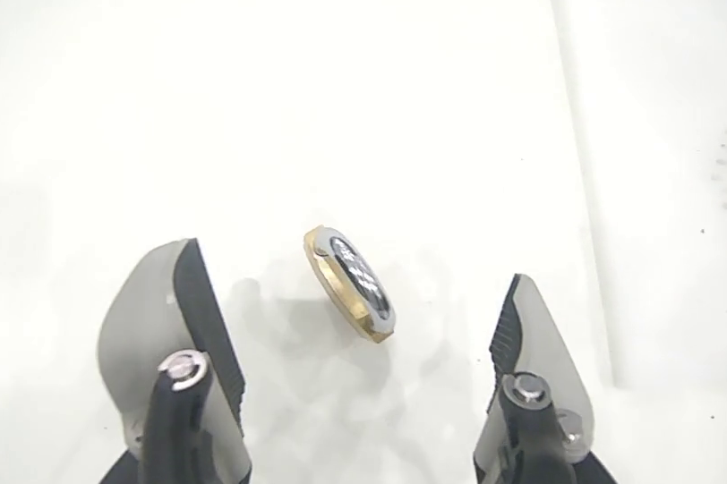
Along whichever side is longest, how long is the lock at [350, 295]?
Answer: My estimate is 4.5 cm.
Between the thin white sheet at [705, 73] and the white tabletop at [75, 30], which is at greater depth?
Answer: The thin white sheet is further.
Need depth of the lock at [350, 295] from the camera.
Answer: Approximately 14.5 cm.
